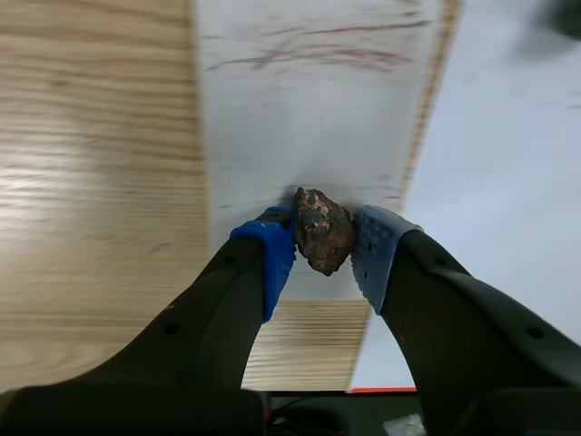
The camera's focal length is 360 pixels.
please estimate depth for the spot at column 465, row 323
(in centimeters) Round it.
~8 cm
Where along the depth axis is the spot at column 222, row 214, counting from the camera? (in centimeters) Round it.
~11 cm
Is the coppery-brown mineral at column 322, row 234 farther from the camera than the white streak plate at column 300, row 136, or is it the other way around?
The coppery-brown mineral
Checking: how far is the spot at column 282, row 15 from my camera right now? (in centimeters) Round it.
~8 cm
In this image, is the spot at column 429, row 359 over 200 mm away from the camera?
No
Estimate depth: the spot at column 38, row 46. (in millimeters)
~97 mm
